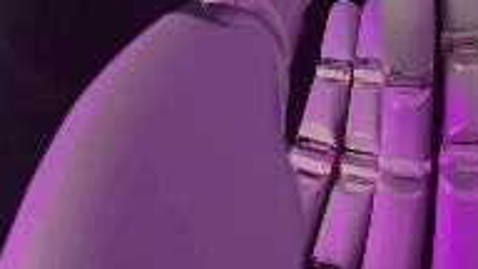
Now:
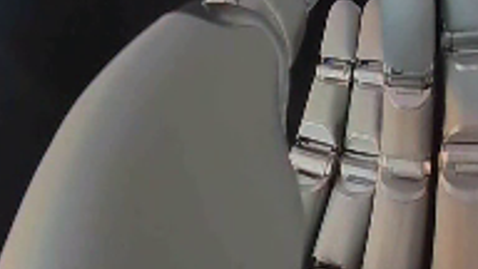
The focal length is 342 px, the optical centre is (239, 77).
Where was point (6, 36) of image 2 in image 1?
[12, 37]
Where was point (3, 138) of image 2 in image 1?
[10, 138]
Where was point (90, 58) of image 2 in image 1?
[96, 57]
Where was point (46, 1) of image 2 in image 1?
[51, 1]
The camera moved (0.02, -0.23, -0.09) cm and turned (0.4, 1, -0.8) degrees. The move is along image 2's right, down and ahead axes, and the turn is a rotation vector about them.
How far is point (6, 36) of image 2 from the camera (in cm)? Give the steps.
Match in image 1: (12, 37)
Lens distortion: too large to triangulate
Depth ≈ 104.9 cm
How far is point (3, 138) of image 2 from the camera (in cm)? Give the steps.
Match in image 1: (10, 138)
Lens distortion: too large to triangulate
Depth ≈ 96.0 cm
